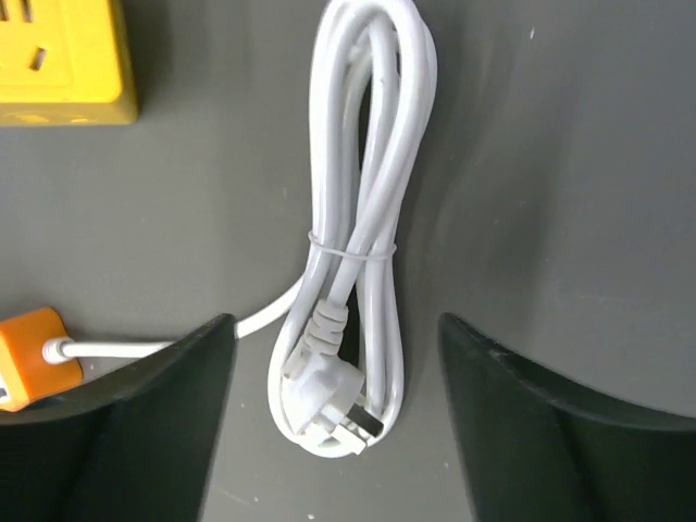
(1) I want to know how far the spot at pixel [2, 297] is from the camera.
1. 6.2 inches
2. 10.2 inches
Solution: 2. 10.2 inches
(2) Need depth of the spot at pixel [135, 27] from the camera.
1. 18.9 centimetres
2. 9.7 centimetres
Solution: 1. 18.9 centimetres
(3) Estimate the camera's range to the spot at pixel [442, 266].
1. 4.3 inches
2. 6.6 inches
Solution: 2. 6.6 inches
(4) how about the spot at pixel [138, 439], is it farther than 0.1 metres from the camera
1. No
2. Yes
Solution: 1. No
